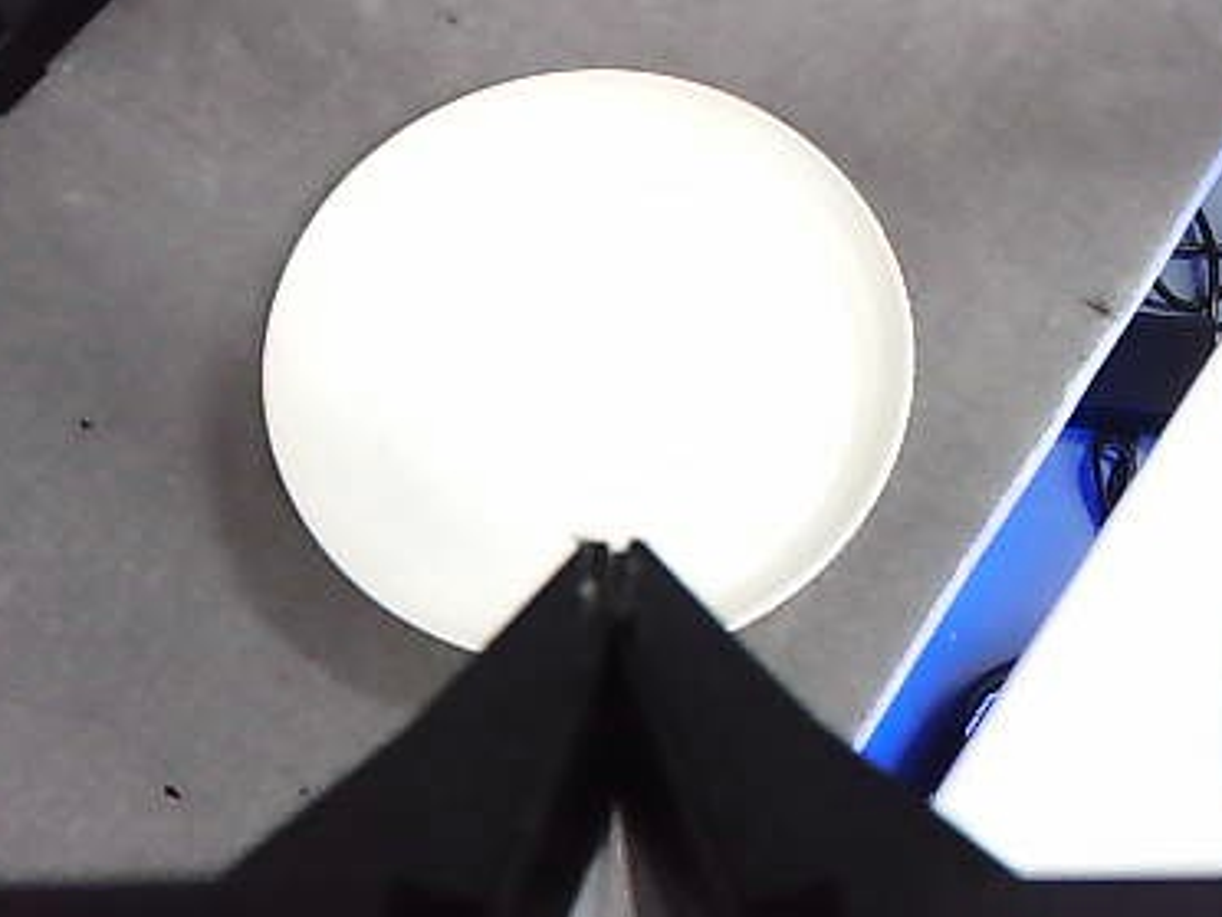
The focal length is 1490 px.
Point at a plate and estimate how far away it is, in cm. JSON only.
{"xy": [599, 304], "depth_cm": 48.5}
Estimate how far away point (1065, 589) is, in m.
0.44
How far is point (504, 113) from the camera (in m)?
0.51
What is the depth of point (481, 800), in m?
0.09
